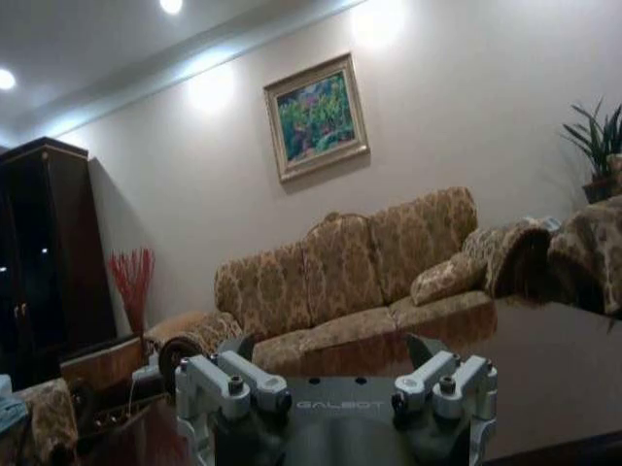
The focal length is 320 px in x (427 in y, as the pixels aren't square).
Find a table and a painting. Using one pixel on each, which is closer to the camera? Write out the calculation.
Table: at (543, 359), depth ≈ 74.1 cm
Painting: at (317, 116), depth ≈ 275.2 cm
Compare the depths: 74.1 < 275.2
Closer to the camera: table
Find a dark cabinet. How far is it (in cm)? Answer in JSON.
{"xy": [44, 252], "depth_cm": 265.1}
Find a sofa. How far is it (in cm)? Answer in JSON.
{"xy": [359, 281], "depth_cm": 234.6}
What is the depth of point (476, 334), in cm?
102.2
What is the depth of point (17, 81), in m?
2.73
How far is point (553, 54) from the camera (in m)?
2.49
